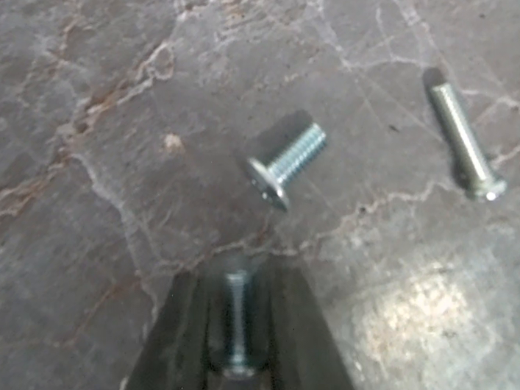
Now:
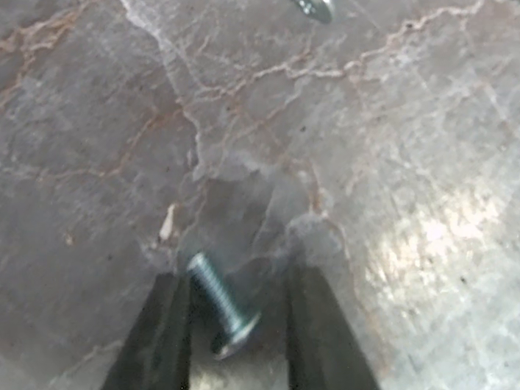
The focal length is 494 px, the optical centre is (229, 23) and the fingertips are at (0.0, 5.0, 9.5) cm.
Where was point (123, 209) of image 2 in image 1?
[75, 382]
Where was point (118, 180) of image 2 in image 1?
[72, 352]
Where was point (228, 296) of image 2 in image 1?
out of view
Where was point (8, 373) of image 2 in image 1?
out of view
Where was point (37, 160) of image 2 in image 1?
out of view
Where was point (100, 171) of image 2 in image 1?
[55, 342]
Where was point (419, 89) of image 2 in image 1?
[371, 271]
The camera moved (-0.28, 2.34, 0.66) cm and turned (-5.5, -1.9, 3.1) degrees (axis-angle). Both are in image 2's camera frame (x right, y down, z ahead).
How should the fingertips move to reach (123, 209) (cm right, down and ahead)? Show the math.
Match in image 1: (75, 382)
Lens distortion: small
Corrected for the turn = (75, 382) rotated by (5.5, 1.9, -3.1) degrees = (119, 318)
Disparity in y = 318 − 209 = 109 px
Pixels from centre = 318 − 23 = 295 px
Depth = (focal length × move down − pixels from centre × move ahead) ÷ disparity = (494 × 2.34 − 295 × 0.66) ÷ 109 = (1155.96 − 194.7) ÷ 109 = 961.26 ÷ 109 = 8.8 cm
Right of the camera ≈ -1.9 cm
Down from the camera ≈ 3.1 cm
From the fingertips = (right, down, depth) − fingertips = (-1.9, 3.1, 8.8) − (0.0, 5.0, 9.5) = (-1.9, -1.9, -0.7) cm
Between the fingers? no
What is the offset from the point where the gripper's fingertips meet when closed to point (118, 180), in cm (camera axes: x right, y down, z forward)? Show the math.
Match in image 1: (72, 352)
Lens distortion: small
Corrected for the turn = (72, 352) rotated by (5.5, 1.9, -3.1) degrees = (114, 292)
Disparity in y = 292 − 180 = 112 px
Pixels from centre = 292 − 23 = 269 px
Depth = (focal length × move down − pixels from centre × move ahead) ÷ disparity = (494 × 2.34 − 269 × 0.66) ÷ 112 = (1155.96 − 177.54) ÷ 112 = 978.42 ÷ 112 = 8.7 cm
Right of the camera ≈ -2.0 cm
Down from the camera ≈ 2.6 cm
From the fingertips = (right, down, depth) − fingertips = (-2.0, 2.6, 8.7) − (0.0, 5.0, 9.5) = (-2.0, -2.4, -0.8) cm
Between the fingers? no
